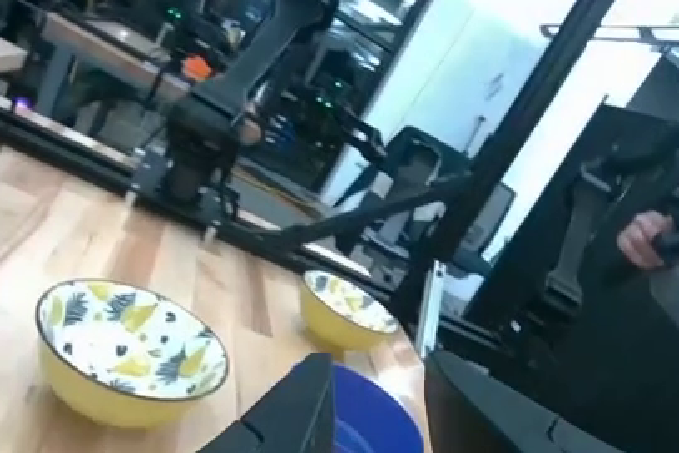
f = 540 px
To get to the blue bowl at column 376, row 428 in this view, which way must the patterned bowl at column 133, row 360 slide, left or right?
right
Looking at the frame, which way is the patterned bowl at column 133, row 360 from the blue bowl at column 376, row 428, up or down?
up
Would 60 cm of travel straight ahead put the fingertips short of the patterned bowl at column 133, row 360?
Nope
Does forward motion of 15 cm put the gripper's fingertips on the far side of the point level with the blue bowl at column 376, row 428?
Nope
